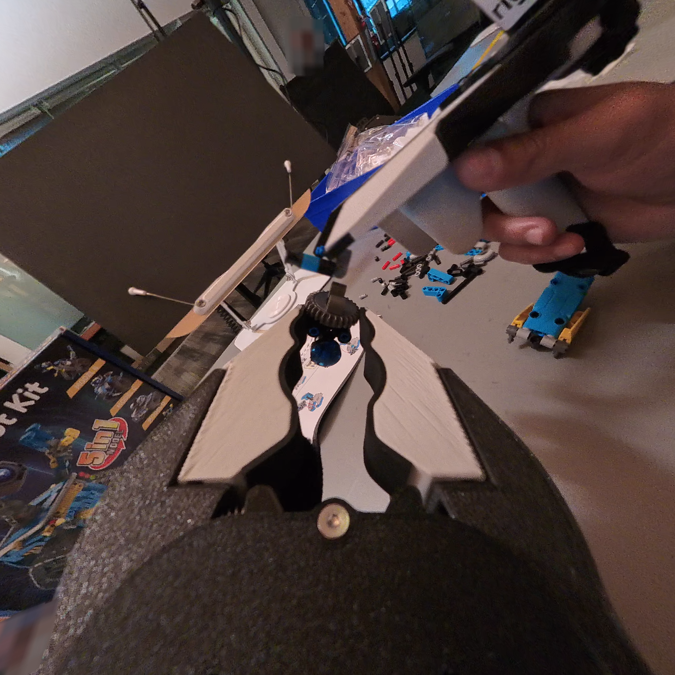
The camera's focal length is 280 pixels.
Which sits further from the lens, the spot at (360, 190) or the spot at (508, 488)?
The spot at (360, 190)
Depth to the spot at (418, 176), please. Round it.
~12 centimeters
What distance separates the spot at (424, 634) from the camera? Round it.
~4 centimeters
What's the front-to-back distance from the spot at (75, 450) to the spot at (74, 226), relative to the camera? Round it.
~5 centimeters
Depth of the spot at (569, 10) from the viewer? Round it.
~10 centimeters
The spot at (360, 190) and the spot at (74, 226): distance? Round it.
~44 centimeters
